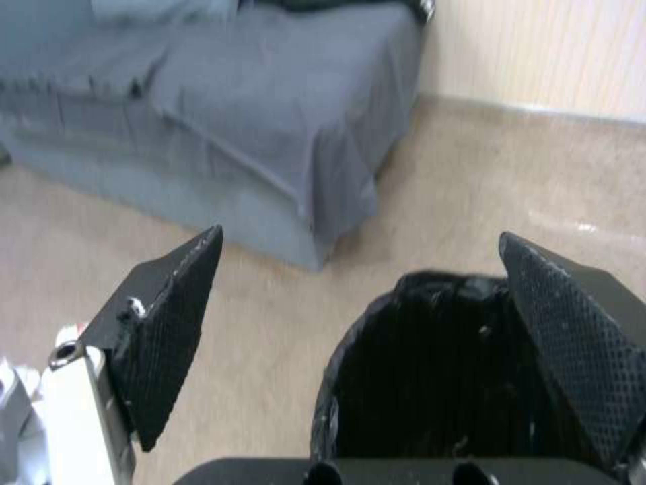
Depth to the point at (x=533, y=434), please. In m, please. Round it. About 0.31 m
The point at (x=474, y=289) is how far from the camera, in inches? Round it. About 12 in
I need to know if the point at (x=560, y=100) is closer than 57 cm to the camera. No
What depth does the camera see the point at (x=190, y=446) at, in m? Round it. About 0.53 m
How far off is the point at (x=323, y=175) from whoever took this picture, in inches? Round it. About 22 in
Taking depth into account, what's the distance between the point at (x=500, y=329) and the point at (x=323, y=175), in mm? About 333 mm
